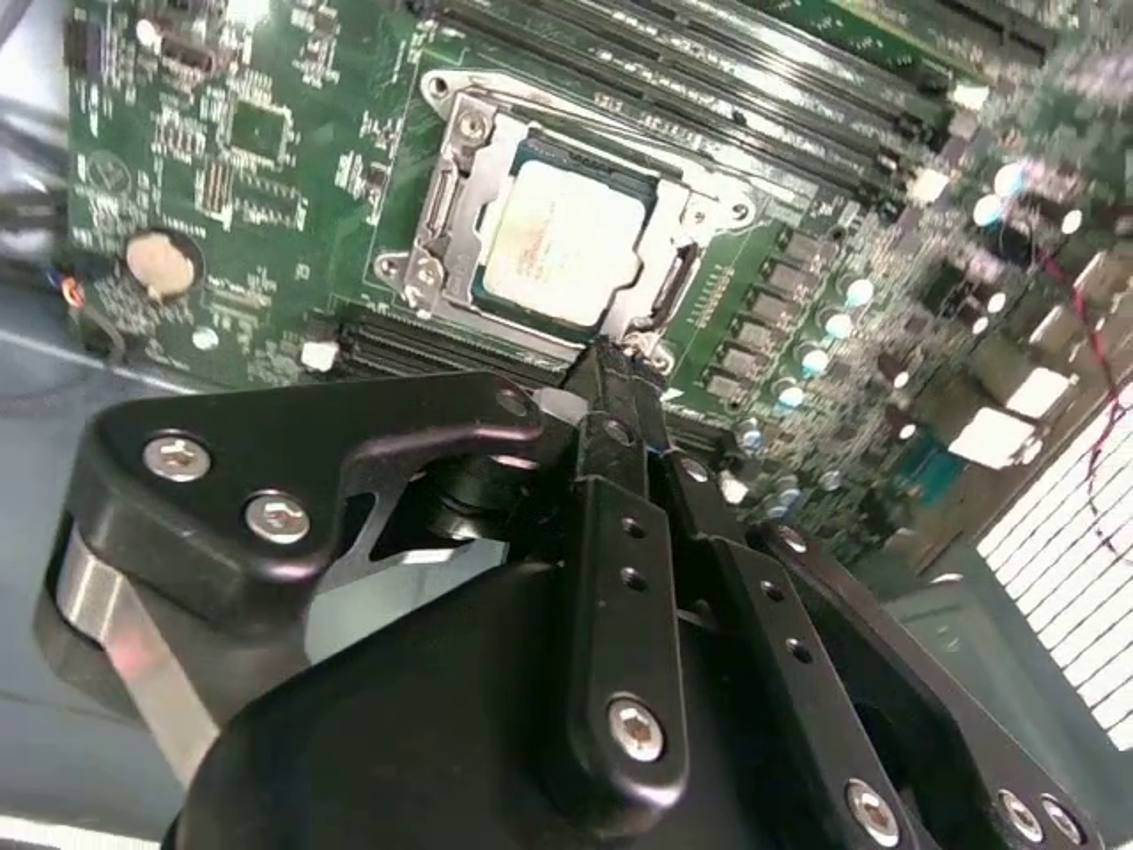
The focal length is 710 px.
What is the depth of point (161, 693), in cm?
6.5
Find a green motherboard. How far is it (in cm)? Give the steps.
Location: (285, 158)
Opposite edges: (92, 276), (1048, 276)
Apparent size = 1048 - 92 = 956 px
Physical size: about 29.8 cm
Distance from the camera = focal length * physical size / apparent size = 710 * 29.8 / 956 = 22.1 cm
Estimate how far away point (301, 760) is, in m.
0.053
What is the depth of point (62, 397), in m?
0.213
